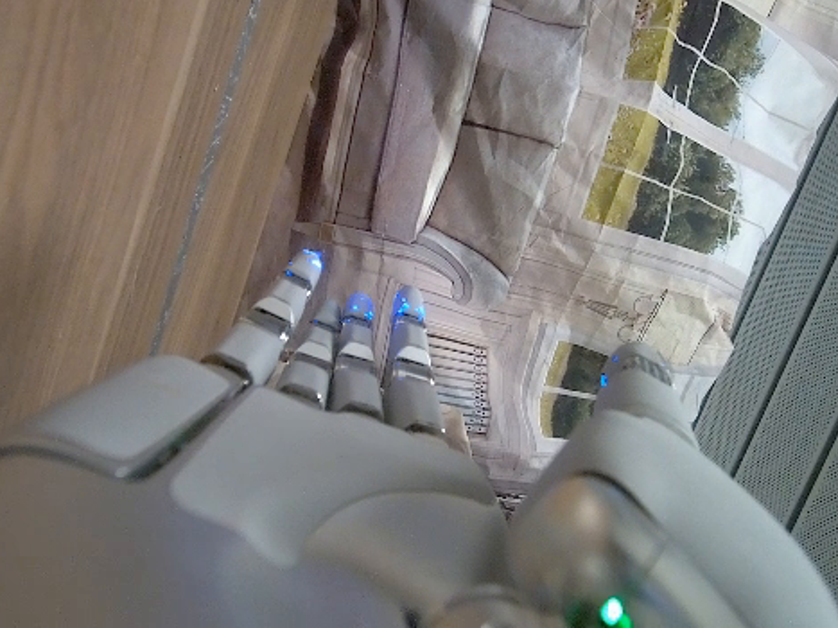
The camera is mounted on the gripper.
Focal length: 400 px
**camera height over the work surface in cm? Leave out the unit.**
15.2

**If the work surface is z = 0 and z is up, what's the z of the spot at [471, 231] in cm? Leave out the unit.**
30.2

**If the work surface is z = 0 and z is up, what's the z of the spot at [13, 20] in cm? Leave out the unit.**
0.0

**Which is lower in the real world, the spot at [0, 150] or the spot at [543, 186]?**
spot at [0, 150]

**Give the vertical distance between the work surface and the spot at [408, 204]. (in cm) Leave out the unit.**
19.2

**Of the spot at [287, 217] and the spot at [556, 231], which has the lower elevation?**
spot at [287, 217]

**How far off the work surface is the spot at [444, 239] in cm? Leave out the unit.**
26.6

